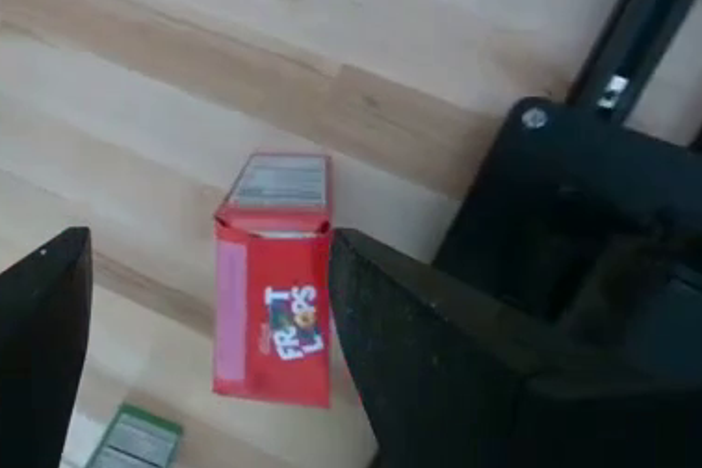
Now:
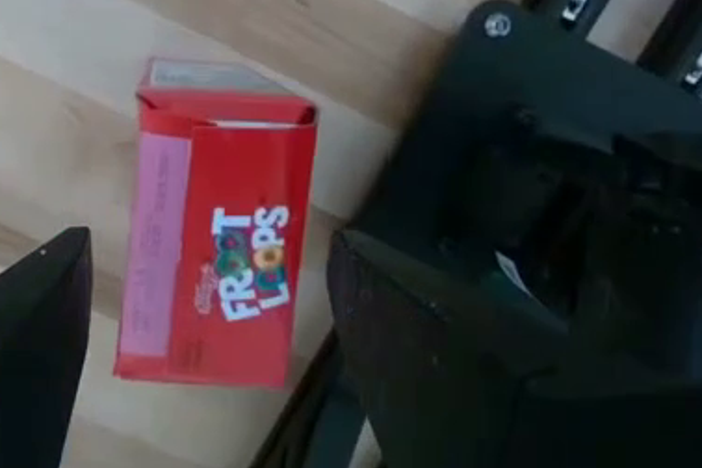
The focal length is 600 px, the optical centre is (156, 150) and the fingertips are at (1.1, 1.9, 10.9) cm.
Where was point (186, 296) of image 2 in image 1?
[253, 343]
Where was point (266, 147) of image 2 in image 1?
[296, 249]
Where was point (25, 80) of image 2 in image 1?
[164, 174]
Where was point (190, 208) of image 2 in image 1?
[250, 287]
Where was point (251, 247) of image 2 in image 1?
[292, 312]
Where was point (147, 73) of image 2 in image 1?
[242, 173]
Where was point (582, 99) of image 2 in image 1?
[624, 177]
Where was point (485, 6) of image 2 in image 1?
[523, 102]
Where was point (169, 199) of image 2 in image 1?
[237, 282]
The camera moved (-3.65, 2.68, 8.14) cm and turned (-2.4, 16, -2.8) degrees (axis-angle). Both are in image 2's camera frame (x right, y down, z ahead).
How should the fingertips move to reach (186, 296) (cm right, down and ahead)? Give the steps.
Match in image 1: (253, 343)
Lens distortion: small
Corrected for the turn = (253, 343) rotated by (2.4, -16, 2.8) degrees = (75, 315)
Disparity in x = 75 - 186 = -111 px
Pixels from centre = 75 - 156 = -81 px
Depth = (focal length * move right - pixels from centre * move ahead) / disparity = (600 * (-3.65) - (-81) * 8.14) / (-111) = (-2190 - (-659.34)) / (-111) = -1530.66 / (-111) = 13.8 cm
Right of the camera = (x - centre x) * depth / focal length = (186 - 156) * 13.8 / 600 = 0.7 cm
Down from the camera = (y - centre y) * depth / focal length = (296 - 150) * 13.8 / 600 = 3.4 cm
From the fingertips = (right, down, depth) - fingertips = (0.7, 3.4, 13.8) - (1.1, 1.9, 10.9) = (-0.4, 1.5, 2.9) cm
Between the fingers? no
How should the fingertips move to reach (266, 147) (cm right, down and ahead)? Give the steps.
Match in image 1: (296, 249)
Lens distortion: small
Corrected for the turn = (296, 249) rotated by (2.4, -16, 2.8) degrees = (121, 224)
Disparity in x = 121 - 266 = -145 px
Pixels from centre = 121 - 156 = -35 px
Depth = (focal length * move right - pixels from centre * move ahead) / disparity = (600 * (-3.65) - (-35) * 8.14) / (-145) = (-2190 - (-284.9)) / (-145) = -1905.1 / (-145) = 13.1 cm
Right of the camera = (x - centre x) * depth / focal length = (266 - 156) * 13.1 / 600 = 2.4 cm
Down from the camera = (y - centre y) * depth / focal length = (147 - 150) * 13.1 / 600 = -0.1 cm
From the fingertips = (right, down, depth) - fingertips = (2.4, -0.1, 13.1) - (1.1, 1.9, 10.9) = (1.3, -2.0, 2.2) cm
Between the fingers? no
